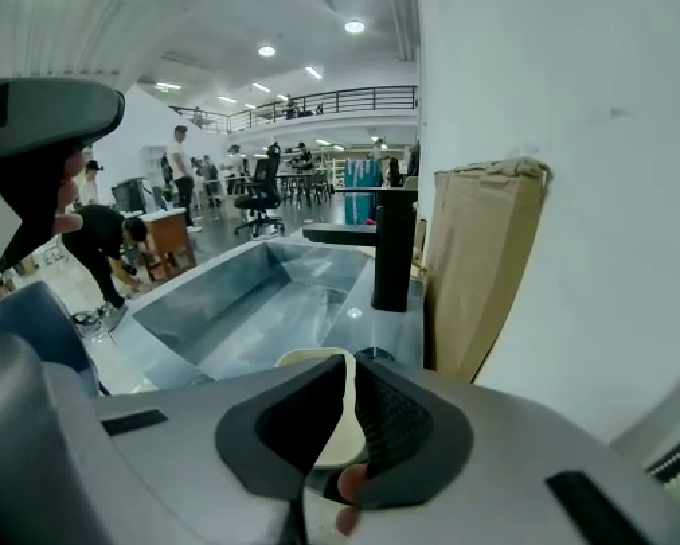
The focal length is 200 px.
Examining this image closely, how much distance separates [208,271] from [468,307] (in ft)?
1.69

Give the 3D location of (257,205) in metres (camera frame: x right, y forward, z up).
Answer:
(-1.070, 2.421, 0.845)

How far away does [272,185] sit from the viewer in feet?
7.67

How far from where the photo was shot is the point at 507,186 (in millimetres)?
90

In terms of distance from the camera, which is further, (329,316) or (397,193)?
(329,316)

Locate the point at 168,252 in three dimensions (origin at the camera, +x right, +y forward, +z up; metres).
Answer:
(-1.771, 1.754, 0.169)

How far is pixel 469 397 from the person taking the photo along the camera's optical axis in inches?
2.47

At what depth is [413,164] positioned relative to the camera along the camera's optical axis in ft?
13.58

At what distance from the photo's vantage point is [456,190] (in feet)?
0.81

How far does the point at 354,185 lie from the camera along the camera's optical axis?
8.217 ft

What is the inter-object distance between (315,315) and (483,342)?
0.42 m

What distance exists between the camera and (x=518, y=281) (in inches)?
3.72

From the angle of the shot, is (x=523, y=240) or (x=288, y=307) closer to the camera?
(x=523, y=240)

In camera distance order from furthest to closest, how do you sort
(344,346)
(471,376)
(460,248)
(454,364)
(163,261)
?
(163,261) → (344,346) → (460,248) → (454,364) → (471,376)

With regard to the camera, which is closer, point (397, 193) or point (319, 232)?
point (397, 193)

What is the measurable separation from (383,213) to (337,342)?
0.17 meters

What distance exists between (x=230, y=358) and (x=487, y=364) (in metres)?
0.42

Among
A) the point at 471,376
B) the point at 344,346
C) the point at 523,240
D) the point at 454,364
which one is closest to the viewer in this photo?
the point at 523,240

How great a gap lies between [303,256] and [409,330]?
16.05 inches

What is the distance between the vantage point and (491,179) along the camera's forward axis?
0.383 feet

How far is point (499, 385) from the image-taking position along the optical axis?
0.328ft

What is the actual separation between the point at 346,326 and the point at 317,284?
35.4 cm

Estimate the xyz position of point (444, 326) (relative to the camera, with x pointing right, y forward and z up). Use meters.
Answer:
(0.127, 0.230, -0.068)
